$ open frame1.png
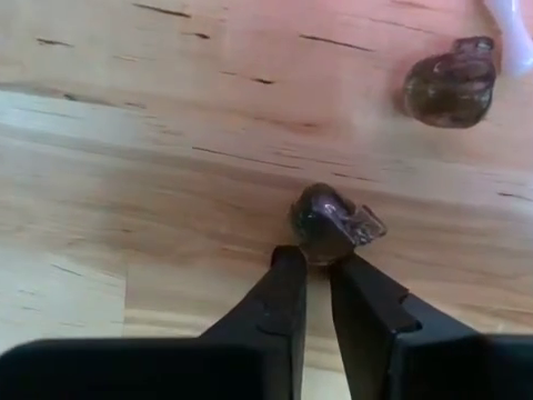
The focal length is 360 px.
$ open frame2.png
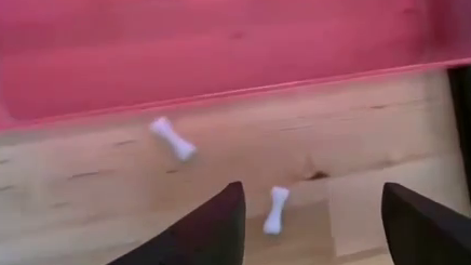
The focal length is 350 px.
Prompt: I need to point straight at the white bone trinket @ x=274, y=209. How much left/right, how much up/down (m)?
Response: left: 0.017 and down: 0.049

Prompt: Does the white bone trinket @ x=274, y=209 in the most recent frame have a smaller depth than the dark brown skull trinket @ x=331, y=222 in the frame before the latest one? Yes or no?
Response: No.

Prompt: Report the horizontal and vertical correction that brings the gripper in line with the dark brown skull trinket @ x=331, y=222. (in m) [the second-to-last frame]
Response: right: 0.001 and up: 0.015

